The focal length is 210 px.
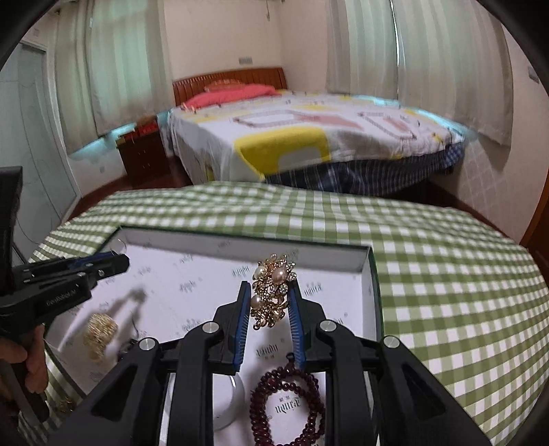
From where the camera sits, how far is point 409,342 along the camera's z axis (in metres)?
0.136

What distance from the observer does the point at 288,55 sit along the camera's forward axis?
1.896 metres

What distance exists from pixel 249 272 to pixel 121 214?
31.3cm

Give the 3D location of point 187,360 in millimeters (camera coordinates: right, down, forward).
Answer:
(-27, 42, 59)

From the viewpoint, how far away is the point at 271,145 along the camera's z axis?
401 mm

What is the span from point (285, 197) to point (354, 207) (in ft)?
0.396

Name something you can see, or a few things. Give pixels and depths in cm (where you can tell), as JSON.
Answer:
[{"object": "white bangle", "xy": [229, 400]}, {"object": "dark red bead bracelet", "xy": [285, 405]}, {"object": "tray", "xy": [240, 241], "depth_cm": 21.8}, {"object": "gold brooch", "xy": [270, 289], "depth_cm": 12.0}]

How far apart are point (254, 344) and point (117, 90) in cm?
252.0

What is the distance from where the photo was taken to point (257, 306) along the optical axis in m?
0.115

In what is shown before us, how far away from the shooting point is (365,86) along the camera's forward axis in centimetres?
124.8

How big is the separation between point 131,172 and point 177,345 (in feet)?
7.216

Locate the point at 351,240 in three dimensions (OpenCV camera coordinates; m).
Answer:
(0.098, 0.006, 0.233)

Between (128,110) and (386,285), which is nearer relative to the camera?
(386,285)

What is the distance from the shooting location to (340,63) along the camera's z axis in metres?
1.315

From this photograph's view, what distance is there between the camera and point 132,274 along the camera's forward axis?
0.228 metres

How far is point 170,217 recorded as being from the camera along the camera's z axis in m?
0.315

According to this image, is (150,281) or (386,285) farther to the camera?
(150,281)

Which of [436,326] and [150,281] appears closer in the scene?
[436,326]
